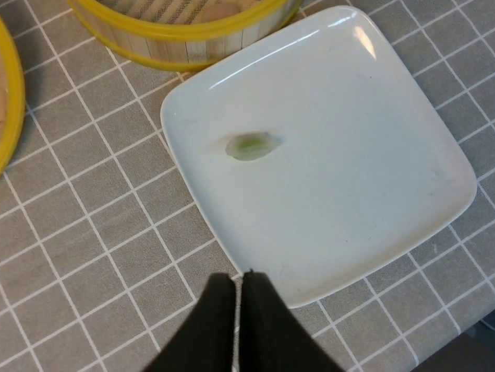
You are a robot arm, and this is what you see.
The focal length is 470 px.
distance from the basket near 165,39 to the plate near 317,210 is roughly 205 millimeters
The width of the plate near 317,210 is 237 millimeters.
